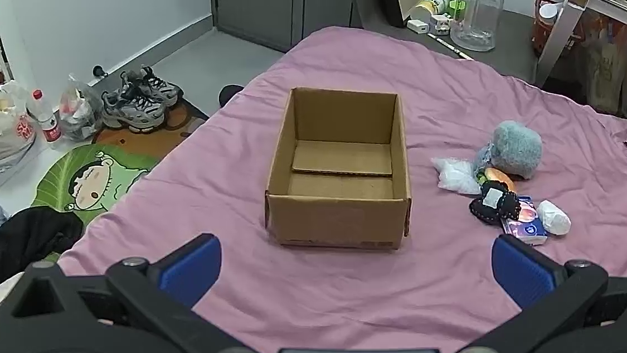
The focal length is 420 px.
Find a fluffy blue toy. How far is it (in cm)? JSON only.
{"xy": [515, 147], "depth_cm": 56.1}
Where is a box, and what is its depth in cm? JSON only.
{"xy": [339, 175], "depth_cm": 57.2}
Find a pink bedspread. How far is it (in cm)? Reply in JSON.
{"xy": [432, 293], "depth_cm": 43.5}
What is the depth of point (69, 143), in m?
1.157
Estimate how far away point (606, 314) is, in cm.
7.7
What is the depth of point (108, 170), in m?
1.104
